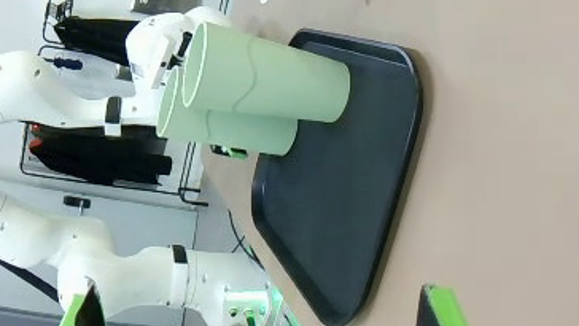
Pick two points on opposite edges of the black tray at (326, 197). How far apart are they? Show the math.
Physical size ≈ 26.6 cm
Edges: (299, 289), (366, 41)
Size in the image = √((366 - 299)² + (289 - 41)²) = 257 px
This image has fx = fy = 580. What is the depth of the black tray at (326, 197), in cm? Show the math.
Distance = focal length · physical size / size in the image = 580 · 26.6 / 257 = 60.0 cm
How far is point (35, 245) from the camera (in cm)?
95.8
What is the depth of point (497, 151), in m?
0.362
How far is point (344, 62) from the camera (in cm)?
59.7
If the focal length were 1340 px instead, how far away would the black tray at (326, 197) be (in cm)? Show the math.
Distance = focal length · physical size / size in the image = 1340 · 26.6 / 257 = 138.7 cm
